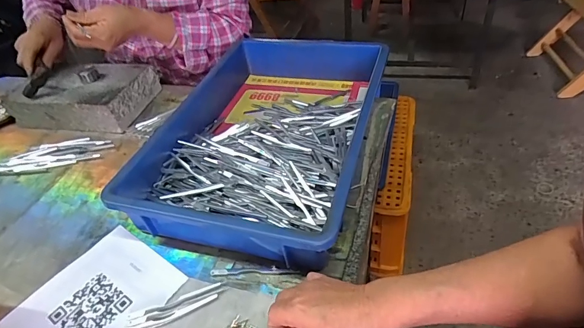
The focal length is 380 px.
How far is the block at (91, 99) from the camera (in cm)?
74.4
